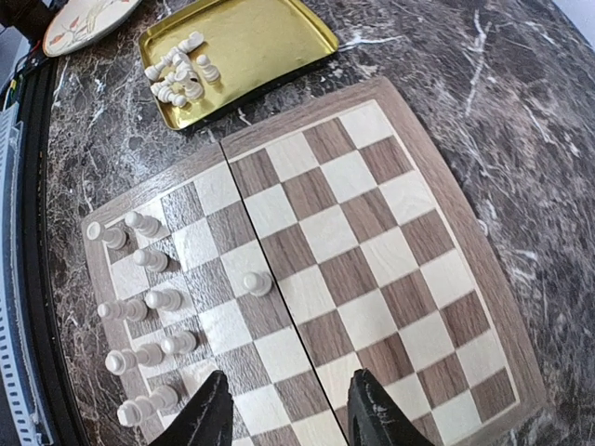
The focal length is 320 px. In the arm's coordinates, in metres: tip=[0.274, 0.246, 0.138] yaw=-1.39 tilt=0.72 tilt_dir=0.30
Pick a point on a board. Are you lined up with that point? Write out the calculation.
Board: pixel (333, 197)
Going straight down, the gripper lands at: (307, 348)
Offset right in the picture ≈ 0.018 m
Offset up in the picture ≈ 0.098 m
Picture right, in the arm's axes = (cos(yaw), sin(yaw)) = (cos(-1.39), sin(-1.39)) = (0.180, -0.984)
Picture up, in the arm's axes = (-sin(yaw), cos(yaw)) = (0.984, 0.180)
Move = offset right × picture right + offset up × picture up = 0.018 × (0.180, -0.984) + 0.098 × (0.984, 0.180) = (0.100, 0.000) m
Target = tip + move = (0.274, 0.246) + (0.100, 0.000) = (0.374, 0.246) m
Length of the move = √(0.100² + 0.000²) = 0.100 m
Lined up (within 0.02 m)? 0.100 ≥ 0.02, so no
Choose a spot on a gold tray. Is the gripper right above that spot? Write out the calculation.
Gold tray: pixel (258, 41)
Going straight down, the gripper lands at: (307, 348)
Offset right in the picture ≈ -0.044 m
Offset up in the picture ≈ 0.277 m
Picture right, in the arm's axes = (cos(yaw), sin(yaw)) = (cos(-1.39), sin(-1.39)) = (0.180, -0.984)
Picture up, in the arm's axes = (-sin(yaw), cos(yaw)) = (0.984, 0.180)
Move = offset right × picture right + offset up × picture up = -0.044 × (0.180, -0.984) + 0.277 × (0.984, 0.180) = (0.265, 0.093) m
Target = tip + move = (0.274, 0.246) + (0.265, 0.093) = (0.539, 0.339) m
Length of the move = √(0.265² + 0.093²) = 0.281 m
Lined up (within 0.02 m)? 0.281 ≥ 0.02, so no
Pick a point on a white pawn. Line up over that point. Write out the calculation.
White pawn: pixel (114, 237)
Going straight down, the gripper lands at: (307, 348)
Offset right in the picture ≈ -0.143 m
Offset up in the picture ≈ 0.073 m
Picture right, in the arm's axes = (cos(yaw), sin(yaw)) = (cos(-1.39), sin(-1.39)) = (0.180, -0.984)
Picture up, in the arm's axes = (-sin(yaw), cos(yaw)) = (0.984, 0.180)
Move = offset right × picture right + offset up × picture up = -0.143 × (0.180, -0.984) + 0.073 × (0.984, 0.180) = (0.046, 0.154) m
Target = tip + move = (0.274, 0.246) + (0.046, 0.154) = (0.320, 0.400) m
Length of the move = √(0.046² + 0.154²) = 0.161 m
Lined up already (within 0.02 m)? 0.161 ≥ 0.02, so no
